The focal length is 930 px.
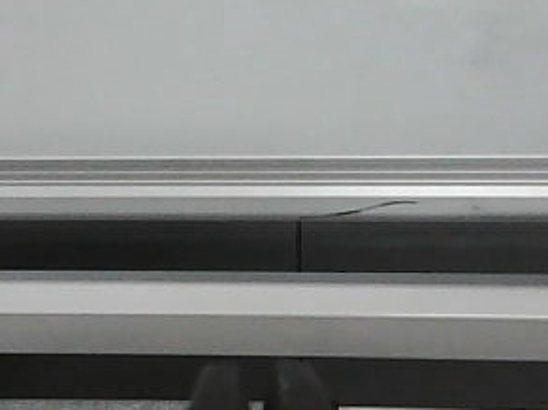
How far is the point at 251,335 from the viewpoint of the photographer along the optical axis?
0.956ft

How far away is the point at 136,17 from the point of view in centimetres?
23.0

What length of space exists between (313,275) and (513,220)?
0.064m

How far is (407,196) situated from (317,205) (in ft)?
0.082

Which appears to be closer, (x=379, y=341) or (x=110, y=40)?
(x=110, y=40)

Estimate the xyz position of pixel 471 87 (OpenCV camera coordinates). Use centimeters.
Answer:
(5.1, -3.0, 23.9)

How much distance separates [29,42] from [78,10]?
0.054 feet

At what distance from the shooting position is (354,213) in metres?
0.263

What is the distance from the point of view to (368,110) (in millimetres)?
244

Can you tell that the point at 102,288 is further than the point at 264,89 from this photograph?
Yes

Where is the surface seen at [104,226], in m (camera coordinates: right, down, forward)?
(-0.050, 0.006, 0.271)

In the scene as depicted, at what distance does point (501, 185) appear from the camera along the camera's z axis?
10.07 inches

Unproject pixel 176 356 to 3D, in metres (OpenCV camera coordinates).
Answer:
(-0.032, 0.049, 0.303)

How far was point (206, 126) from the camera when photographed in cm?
24.9

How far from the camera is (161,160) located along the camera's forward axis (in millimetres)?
257

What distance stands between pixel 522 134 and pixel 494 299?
6.0 cm

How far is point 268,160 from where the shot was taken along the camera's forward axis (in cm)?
25.5

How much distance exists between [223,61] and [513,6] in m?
0.073

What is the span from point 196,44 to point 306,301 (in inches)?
3.66

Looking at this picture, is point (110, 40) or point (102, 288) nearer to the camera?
point (110, 40)

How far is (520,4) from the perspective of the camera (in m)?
0.224
